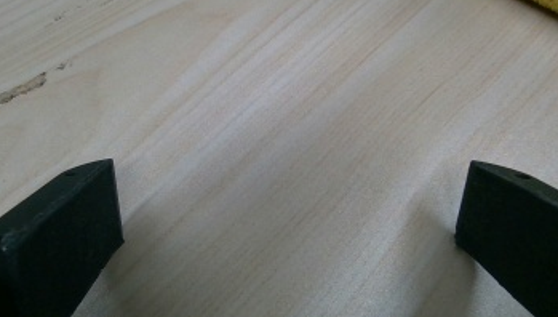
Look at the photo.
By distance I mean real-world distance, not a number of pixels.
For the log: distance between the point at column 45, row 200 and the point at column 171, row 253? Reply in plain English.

That's roughly 1.6 inches.

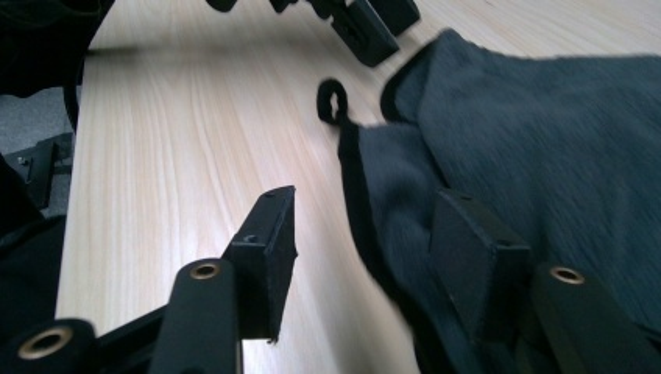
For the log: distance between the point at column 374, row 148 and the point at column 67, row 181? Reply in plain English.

That's roughly 49.9 inches.

